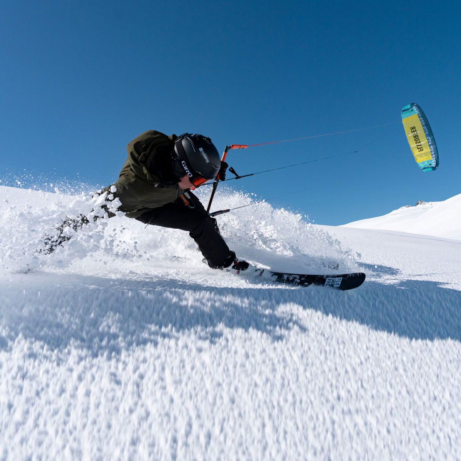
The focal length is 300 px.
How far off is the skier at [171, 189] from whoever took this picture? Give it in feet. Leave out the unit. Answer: 6.0
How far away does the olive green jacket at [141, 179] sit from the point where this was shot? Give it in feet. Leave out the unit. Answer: 5.6
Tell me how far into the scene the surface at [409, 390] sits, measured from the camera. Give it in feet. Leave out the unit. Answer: 3.2
